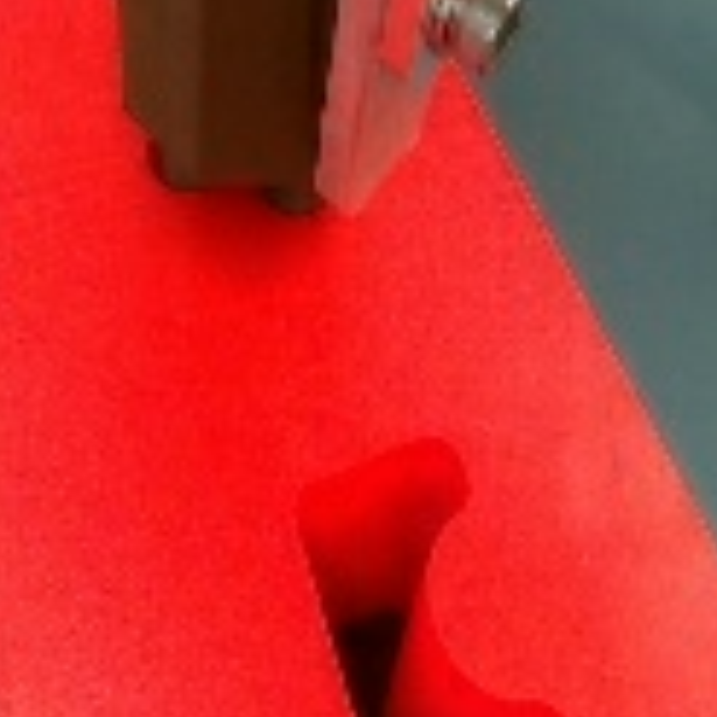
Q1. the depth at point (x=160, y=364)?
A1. Somewhere near 13.9cm.

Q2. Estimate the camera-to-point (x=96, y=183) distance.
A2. I'd estimate 15.4cm.

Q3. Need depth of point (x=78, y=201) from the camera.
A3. 15.2cm, roughly.

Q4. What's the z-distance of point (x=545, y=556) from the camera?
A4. Its depth is about 13.4cm.

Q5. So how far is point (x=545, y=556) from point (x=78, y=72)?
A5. My estimate is 10.4cm.

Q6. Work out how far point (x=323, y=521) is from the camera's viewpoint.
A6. 13.9cm, roughly.

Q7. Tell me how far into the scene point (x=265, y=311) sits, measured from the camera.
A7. I'd say 14.5cm.

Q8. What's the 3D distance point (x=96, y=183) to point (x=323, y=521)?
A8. Roughly 5.9cm.

